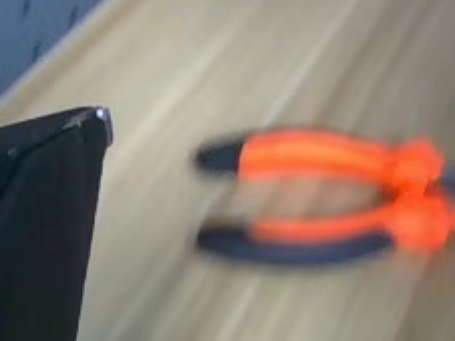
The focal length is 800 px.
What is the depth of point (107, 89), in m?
0.33
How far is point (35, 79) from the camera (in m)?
0.33
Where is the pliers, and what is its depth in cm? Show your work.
Location: (435, 194)
Edges: (404, 142), (404, 249)
Size in the image = 249 − 142 = 107 px
Real size ≈ 4.2 cm
Distance = focal length × real size ÷ size in the image = 800 × 4.2 ÷ 107 = 31.4 cm
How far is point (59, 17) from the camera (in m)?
0.34
